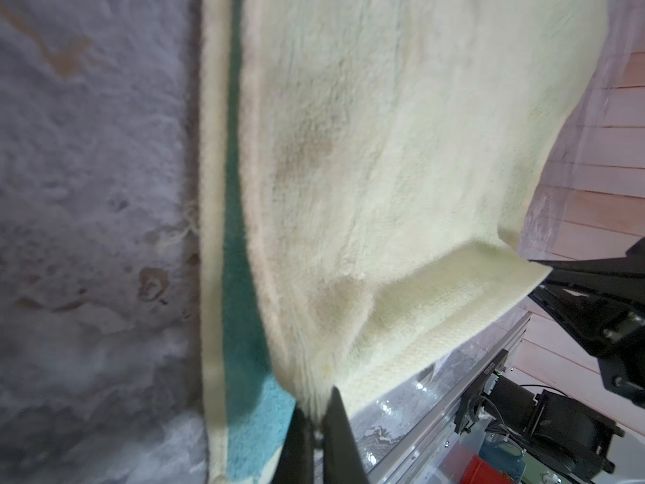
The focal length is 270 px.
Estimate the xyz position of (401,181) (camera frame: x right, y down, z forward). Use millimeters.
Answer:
(30, -21, 103)

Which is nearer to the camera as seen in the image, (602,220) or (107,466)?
(107,466)

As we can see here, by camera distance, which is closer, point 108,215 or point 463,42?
point 108,215

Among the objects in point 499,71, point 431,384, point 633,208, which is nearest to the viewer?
point 499,71

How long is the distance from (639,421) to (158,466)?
2.926 feet

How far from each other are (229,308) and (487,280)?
0.152m

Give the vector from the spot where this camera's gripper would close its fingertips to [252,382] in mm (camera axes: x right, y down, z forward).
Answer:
(-23, -5, 4)

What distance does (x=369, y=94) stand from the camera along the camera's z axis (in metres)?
0.082

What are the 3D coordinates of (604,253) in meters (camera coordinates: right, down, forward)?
(0.591, 0.022, 0.576)

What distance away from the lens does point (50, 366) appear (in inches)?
2.33

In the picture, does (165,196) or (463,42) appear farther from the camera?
(463,42)

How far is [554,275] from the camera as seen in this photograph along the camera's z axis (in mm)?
203

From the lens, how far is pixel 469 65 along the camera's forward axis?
0.374 feet

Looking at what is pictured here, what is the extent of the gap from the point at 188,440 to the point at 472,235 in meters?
0.182

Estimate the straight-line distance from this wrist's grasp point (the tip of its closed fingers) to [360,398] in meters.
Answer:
0.024

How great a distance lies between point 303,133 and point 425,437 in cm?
36.6

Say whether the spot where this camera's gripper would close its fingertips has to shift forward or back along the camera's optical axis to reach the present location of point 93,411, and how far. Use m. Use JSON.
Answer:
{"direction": "back", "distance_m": 0.025}

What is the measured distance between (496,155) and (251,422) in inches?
7.30

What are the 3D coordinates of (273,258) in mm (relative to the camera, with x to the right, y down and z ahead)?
(-15, 5, 85)

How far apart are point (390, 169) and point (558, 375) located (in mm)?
834

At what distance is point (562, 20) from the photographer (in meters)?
0.184

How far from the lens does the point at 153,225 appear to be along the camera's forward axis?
6.5 centimetres

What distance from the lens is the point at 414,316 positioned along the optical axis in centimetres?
12.2

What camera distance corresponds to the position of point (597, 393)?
59.8cm

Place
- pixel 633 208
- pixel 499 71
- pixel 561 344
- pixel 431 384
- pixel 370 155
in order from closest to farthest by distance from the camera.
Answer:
1. pixel 370 155
2. pixel 499 71
3. pixel 431 384
4. pixel 633 208
5. pixel 561 344

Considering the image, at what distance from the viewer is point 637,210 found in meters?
0.541

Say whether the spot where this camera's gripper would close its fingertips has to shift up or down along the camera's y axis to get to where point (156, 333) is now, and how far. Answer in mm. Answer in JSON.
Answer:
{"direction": "up", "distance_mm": 30}
